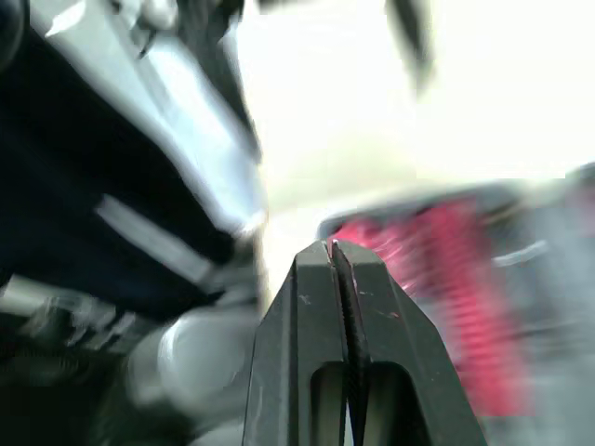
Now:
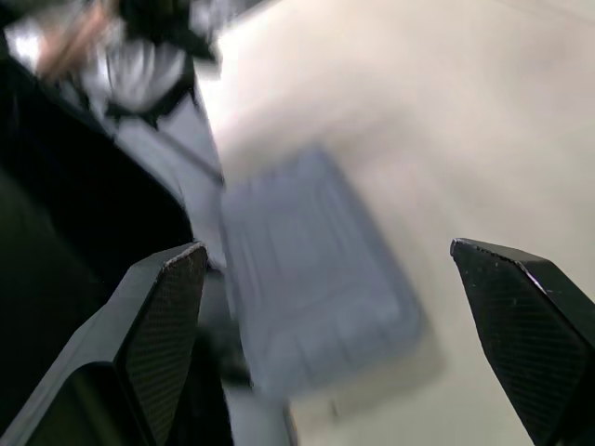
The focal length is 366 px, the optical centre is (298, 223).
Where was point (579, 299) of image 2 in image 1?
on the gripper
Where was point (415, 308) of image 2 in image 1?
out of view
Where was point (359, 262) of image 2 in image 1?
out of view
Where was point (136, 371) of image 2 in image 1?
on the gripper
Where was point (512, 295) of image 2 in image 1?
on the gripper
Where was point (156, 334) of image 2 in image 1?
on the gripper
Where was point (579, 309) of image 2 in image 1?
on the gripper
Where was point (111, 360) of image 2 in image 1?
on the gripper
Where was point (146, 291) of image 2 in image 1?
on the gripper
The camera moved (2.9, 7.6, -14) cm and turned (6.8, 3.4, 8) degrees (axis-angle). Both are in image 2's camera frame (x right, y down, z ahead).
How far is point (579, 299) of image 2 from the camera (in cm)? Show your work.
Same point in image 1: it moves with the camera, so can't triangulate
Estimated depth ≈ 6.4 cm
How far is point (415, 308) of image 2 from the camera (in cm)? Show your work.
Same point in image 1: out of view, so can't triangulate
Estimated depth ≈ 23.0 cm
